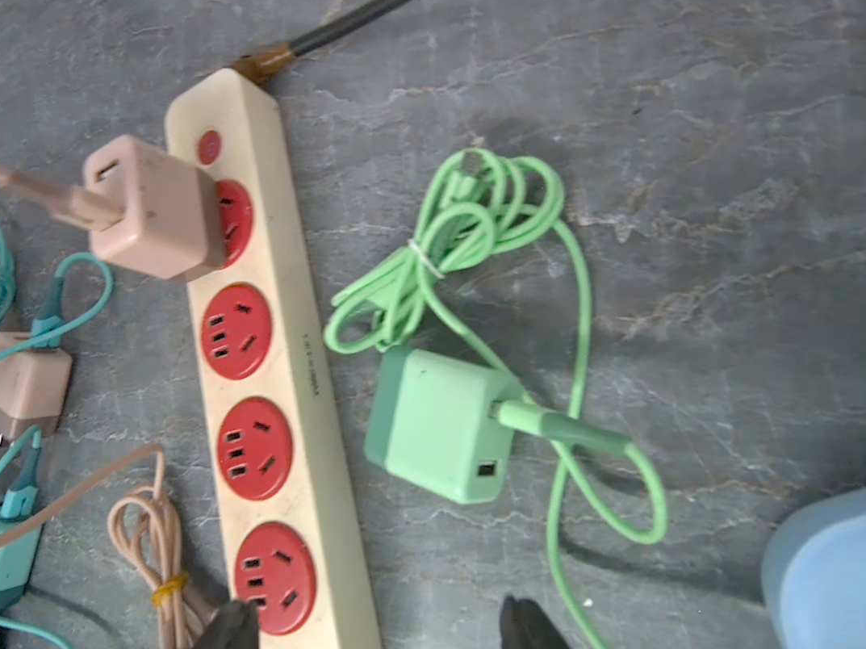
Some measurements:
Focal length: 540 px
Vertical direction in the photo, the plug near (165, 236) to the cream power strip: down.
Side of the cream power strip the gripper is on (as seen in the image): right
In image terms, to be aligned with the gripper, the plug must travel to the right.
